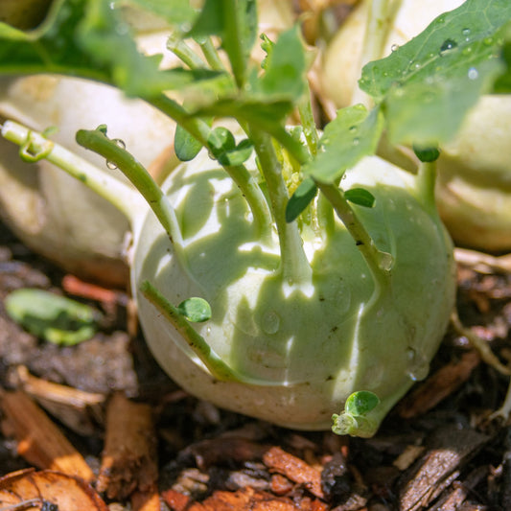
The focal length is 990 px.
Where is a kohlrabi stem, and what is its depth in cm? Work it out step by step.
Position in the image: (279, 203)
Endpoints: (258, 130), (300, 282)
Apparent span = √((300 − 258)² + (282 − 130)²) = 158 px
Physical span ≈ 3.4 cm
Depth = focal length × physical span ÷ apparent span = 990 × 3.4 ÷ 158 = 21.3 cm
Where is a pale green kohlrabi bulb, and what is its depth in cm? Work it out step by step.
Position in the image: (290, 316)
Endpoints: (131, 282), (448, 313)
Apparent span = √((448 − 131)² + (313 − 282)²) = 319 px
Physical span ≈ 7.6 cm
Depth = focal length × physical span ÷ apparent span = 990 × 7.6 ÷ 319 = 23.6 cm
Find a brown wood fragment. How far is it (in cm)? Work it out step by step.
Position in the image: (127, 450)
Endpoints: (125, 498), (130, 401)
Apparent span = √((130 − 125)² + (498 − 401)²) = 97 px
Physical span ≈ 2.7 cm
Depth = focal length × physical span ÷ apparent span = 990 × 2.7 ÷ 97 = 27.6 cm
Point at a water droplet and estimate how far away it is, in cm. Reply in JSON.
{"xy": [417, 365], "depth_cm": 24.7}
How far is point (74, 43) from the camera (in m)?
0.183
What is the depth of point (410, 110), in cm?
17.5
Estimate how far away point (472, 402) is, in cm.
27.6
